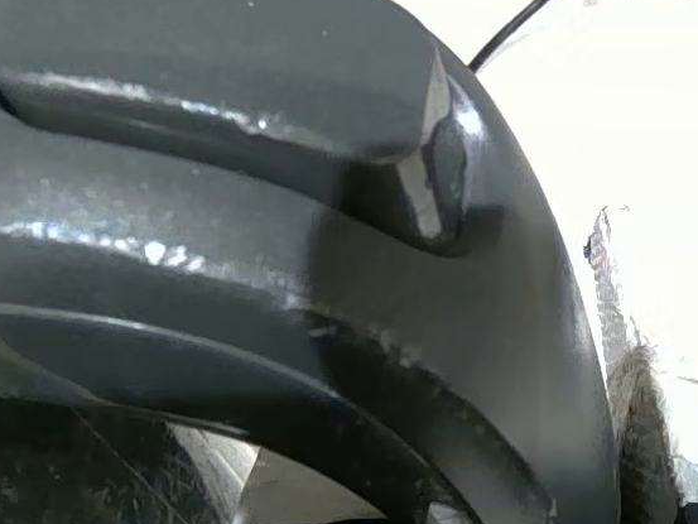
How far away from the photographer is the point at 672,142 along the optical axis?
48.5cm

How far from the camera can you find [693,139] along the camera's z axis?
0.485 m

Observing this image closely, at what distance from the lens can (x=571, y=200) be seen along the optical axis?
463 millimetres

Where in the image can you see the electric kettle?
(128, 198)

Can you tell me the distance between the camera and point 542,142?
48.8 cm

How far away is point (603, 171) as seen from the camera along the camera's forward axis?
477 millimetres

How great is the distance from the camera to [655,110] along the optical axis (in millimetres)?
498
